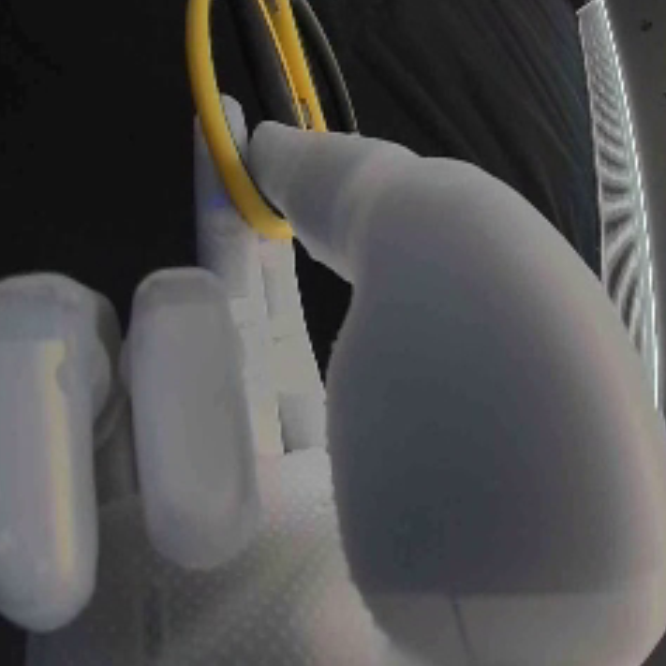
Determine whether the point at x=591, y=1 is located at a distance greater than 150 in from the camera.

No.

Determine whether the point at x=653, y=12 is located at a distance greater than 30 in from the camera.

Yes.

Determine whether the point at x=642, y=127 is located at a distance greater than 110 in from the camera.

No.

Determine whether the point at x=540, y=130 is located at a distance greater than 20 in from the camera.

Yes.

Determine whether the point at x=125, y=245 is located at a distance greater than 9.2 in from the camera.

Yes.

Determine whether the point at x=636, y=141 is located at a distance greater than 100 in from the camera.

No.

